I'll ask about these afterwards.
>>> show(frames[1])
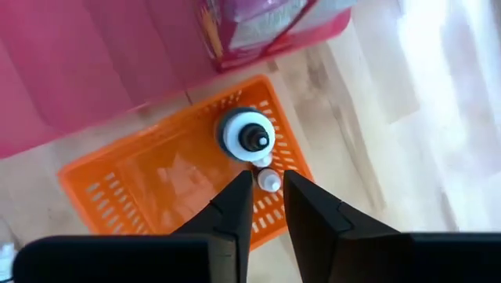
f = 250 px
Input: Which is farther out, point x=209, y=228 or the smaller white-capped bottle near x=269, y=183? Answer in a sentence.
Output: Of point x=209, y=228 and the smaller white-capped bottle near x=269, y=183, the camera is farther from the smaller white-capped bottle near x=269, y=183.
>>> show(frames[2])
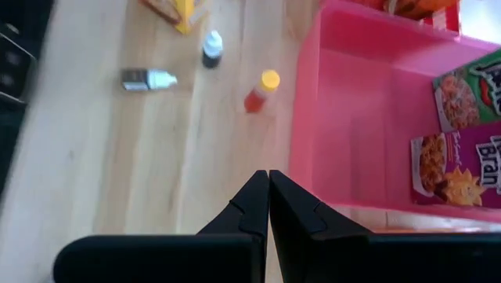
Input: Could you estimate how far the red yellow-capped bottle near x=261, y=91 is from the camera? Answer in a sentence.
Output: The depth of the red yellow-capped bottle near x=261, y=91 is 0.222 m.
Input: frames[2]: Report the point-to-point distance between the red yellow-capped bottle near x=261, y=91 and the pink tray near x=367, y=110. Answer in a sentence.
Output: Measured in 3D, the distance from the red yellow-capped bottle near x=261, y=91 to the pink tray near x=367, y=110 is 0.151 m.
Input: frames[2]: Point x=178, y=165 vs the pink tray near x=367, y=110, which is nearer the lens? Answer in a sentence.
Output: From the camera's viewpoint, the closer of point x=178, y=165 and the pink tray near x=367, y=110 is point x=178, y=165.
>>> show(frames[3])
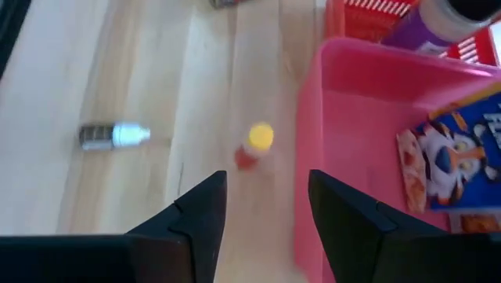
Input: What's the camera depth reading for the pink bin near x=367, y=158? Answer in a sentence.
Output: Relative to the camera, the pink bin near x=367, y=158 sits at a depth of 0.240 m.
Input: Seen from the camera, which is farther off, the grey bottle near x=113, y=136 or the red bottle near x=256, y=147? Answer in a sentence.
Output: Between the grey bottle near x=113, y=136 and the red bottle near x=256, y=147, the one lying at greater depth is the grey bottle.
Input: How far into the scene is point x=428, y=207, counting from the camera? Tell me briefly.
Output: Point x=428, y=207 is at a depth of 0.207 m.
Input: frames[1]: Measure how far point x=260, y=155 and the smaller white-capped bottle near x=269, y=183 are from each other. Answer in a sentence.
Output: The actual distance between point x=260, y=155 and the smaller white-capped bottle near x=269, y=183 is close to 0.069 m.
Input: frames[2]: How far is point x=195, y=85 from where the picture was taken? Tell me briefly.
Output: The distance from the camera to point x=195, y=85 is 0.263 m.
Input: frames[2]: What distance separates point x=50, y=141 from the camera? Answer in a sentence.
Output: By my estimate, point x=50, y=141 is 0.225 m from the camera.
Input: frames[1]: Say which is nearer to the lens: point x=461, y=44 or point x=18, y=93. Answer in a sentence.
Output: Of point x=18, y=93 and point x=461, y=44, the one nearer the lens is point x=18, y=93.
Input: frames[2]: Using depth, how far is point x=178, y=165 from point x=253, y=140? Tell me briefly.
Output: Point x=178, y=165 and point x=253, y=140 sit about 0.079 m from each other.
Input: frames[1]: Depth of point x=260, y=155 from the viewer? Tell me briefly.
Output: The distance from the camera to point x=260, y=155 is 0.141 m.
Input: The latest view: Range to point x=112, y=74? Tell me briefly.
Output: The camera depth at point x=112, y=74 is 0.223 m.
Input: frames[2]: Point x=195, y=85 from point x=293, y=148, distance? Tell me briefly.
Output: Point x=195, y=85 and point x=293, y=148 sit about 0.120 m from each other.
